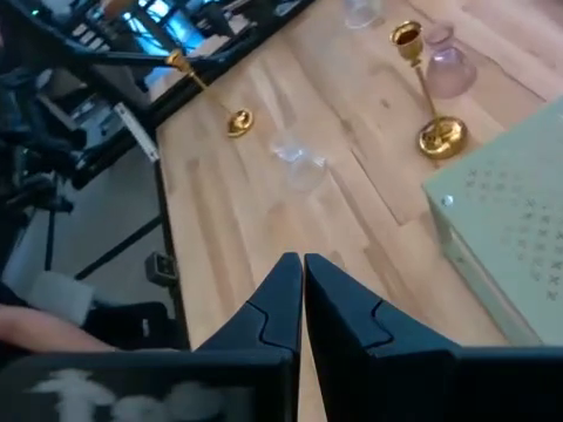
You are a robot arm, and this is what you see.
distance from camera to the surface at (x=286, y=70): 76 centimetres
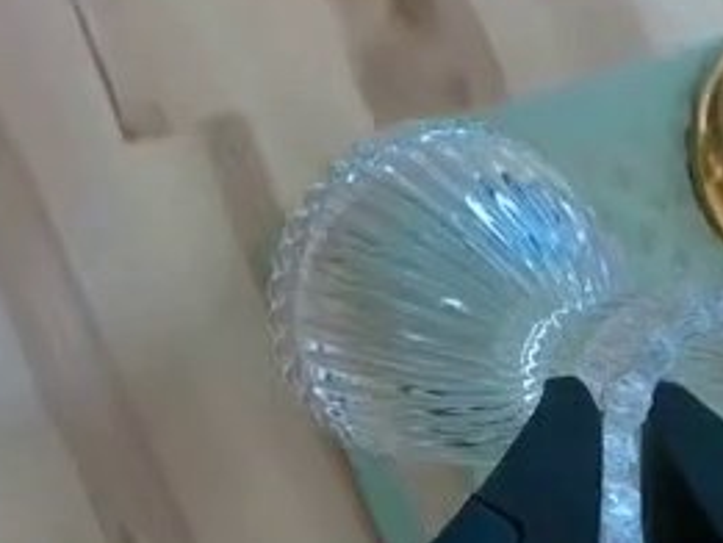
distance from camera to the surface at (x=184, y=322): 35 centimetres
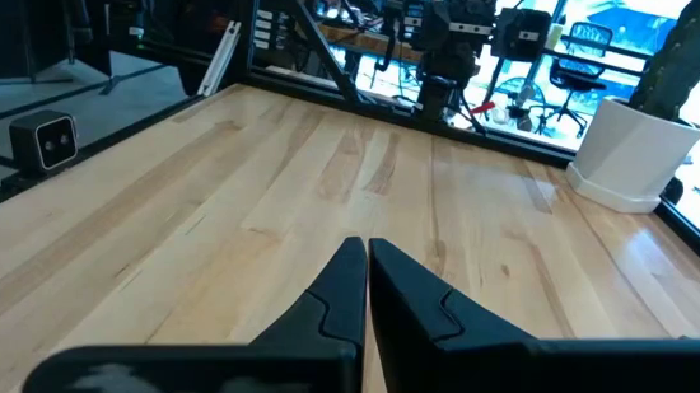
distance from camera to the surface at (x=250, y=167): 49 centimetres
